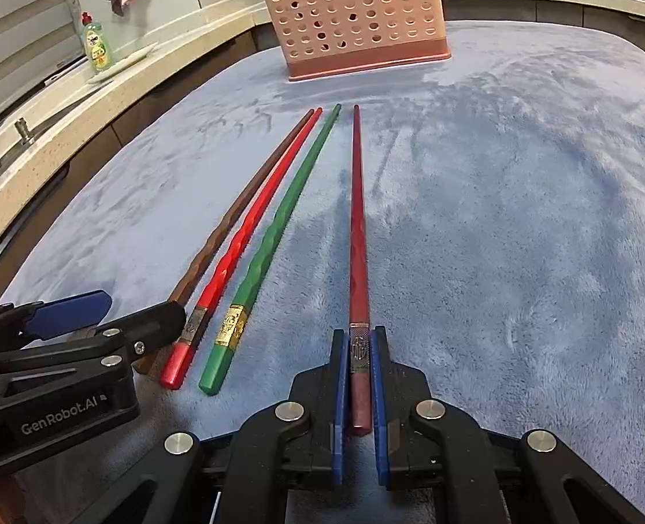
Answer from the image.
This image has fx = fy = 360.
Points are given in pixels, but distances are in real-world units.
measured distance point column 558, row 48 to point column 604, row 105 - 6.9 in
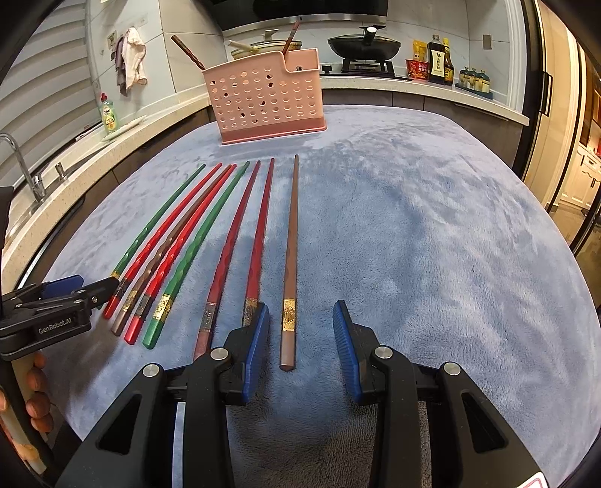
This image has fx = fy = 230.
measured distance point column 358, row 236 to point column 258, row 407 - 5.0 in
